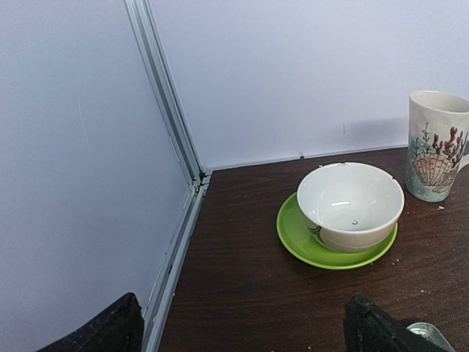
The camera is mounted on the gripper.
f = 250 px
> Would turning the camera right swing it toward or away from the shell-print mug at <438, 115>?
toward
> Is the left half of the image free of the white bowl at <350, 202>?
yes
